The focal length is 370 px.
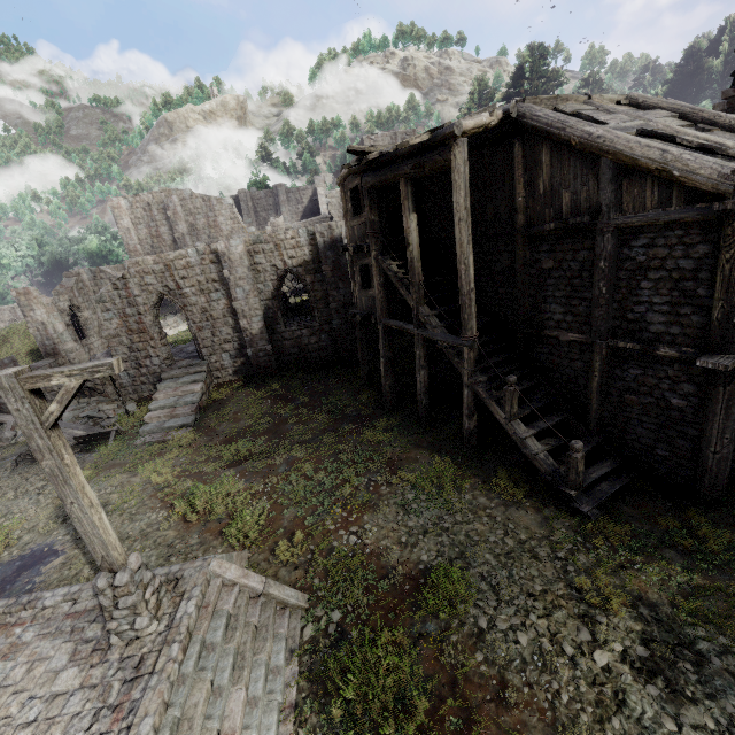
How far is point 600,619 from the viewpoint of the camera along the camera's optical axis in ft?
22.1

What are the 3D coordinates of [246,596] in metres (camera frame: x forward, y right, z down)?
(7.34, -2.42, 4.58)

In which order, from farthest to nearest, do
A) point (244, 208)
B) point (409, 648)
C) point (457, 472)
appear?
point (244, 208)
point (457, 472)
point (409, 648)

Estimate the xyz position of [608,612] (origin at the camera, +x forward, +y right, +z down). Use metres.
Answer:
(6.86, 4.49, 4.58)

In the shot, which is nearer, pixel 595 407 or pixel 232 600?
pixel 232 600

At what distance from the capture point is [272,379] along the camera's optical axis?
20.4 m

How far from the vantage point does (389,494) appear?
10.8m

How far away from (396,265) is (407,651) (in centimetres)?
1187

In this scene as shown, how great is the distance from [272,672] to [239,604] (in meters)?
1.30

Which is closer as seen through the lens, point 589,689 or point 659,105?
point 589,689

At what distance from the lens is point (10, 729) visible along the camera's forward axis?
5254 millimetres

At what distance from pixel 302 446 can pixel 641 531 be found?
34.2ft

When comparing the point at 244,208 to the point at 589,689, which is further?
the point at 244,208

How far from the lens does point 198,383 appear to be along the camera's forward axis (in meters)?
19.6

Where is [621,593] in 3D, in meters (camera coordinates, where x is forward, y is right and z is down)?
(7.05, 4.88, 4.33)

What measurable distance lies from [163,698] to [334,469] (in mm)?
7374

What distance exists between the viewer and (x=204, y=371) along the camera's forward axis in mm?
20219

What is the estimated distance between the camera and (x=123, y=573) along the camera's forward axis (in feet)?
19.7

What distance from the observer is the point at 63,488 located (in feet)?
17.9

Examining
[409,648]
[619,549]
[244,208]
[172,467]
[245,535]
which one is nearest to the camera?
[409,648]

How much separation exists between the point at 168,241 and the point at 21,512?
3047 cm

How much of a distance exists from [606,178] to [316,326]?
49.3ft

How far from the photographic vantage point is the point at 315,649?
702 cm
